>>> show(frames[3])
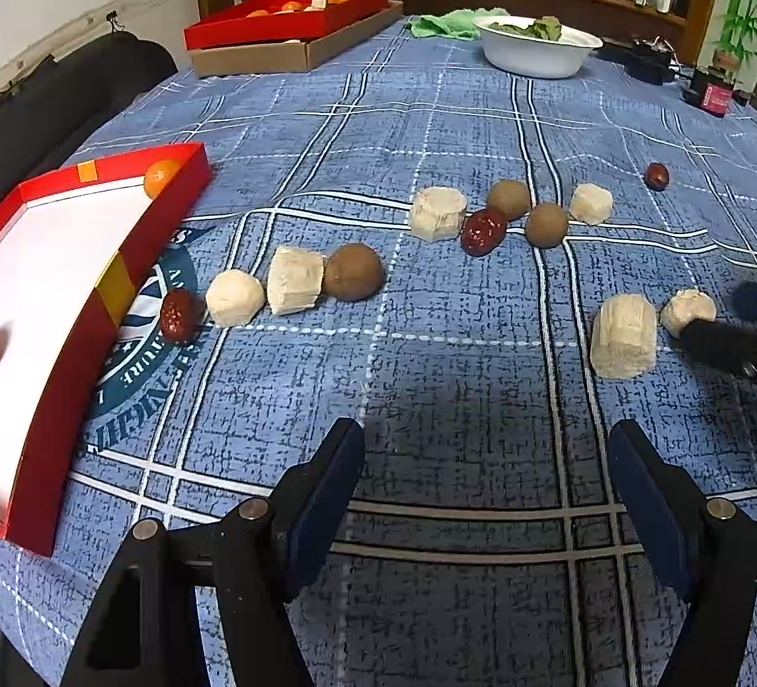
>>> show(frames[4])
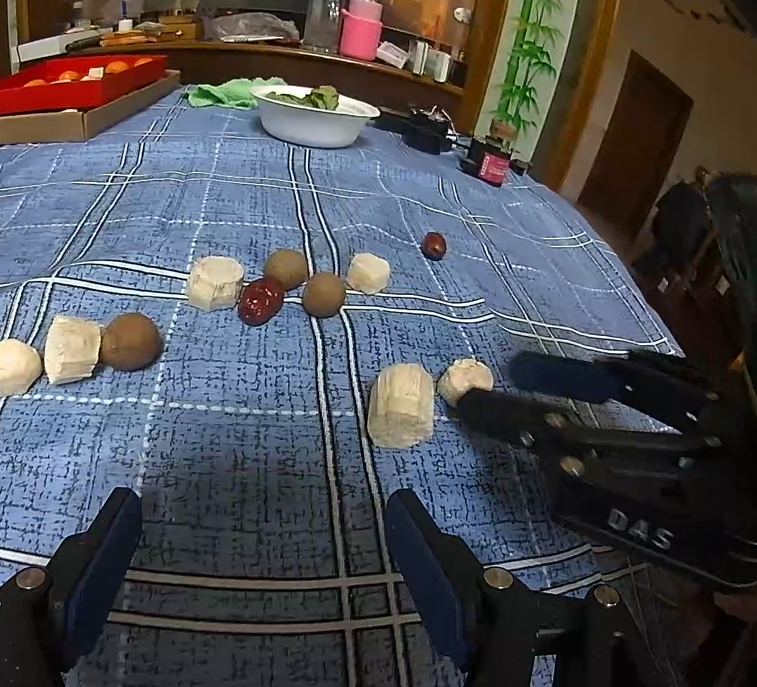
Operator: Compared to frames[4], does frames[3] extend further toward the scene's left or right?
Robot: left
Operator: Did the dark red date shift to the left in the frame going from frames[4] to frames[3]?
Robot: no
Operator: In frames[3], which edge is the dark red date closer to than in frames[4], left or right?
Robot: right
